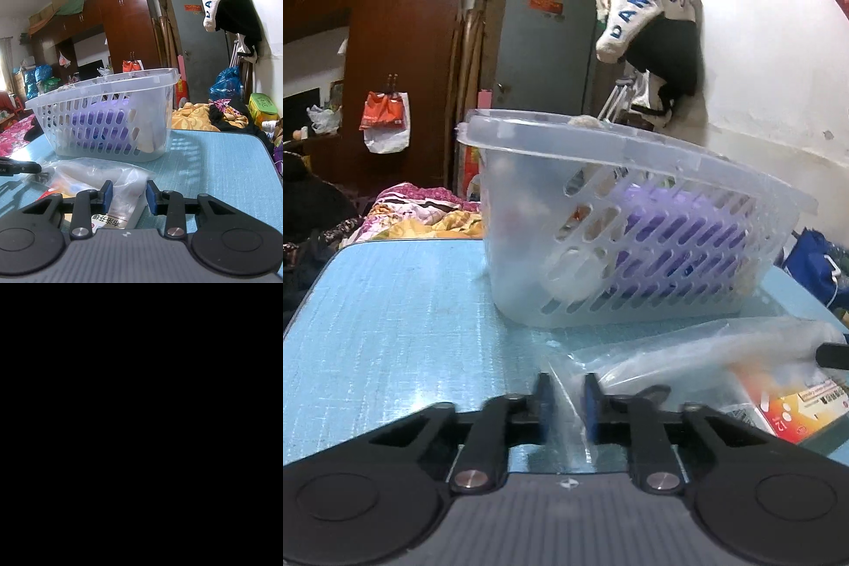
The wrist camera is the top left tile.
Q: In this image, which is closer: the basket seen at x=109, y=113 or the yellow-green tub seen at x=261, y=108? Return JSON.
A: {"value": "basket"}
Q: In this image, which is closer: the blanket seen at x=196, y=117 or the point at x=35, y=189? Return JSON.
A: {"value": "point at x=35, y=189"}
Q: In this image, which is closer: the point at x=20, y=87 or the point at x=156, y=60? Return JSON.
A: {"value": "point at x=156, y=60"}
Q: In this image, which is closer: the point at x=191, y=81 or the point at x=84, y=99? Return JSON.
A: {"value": "point at x=84, y=99"}
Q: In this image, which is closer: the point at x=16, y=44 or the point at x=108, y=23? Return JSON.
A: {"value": "point at x=108, y=23"}
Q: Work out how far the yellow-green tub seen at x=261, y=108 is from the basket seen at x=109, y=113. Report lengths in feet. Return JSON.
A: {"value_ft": 3.3}
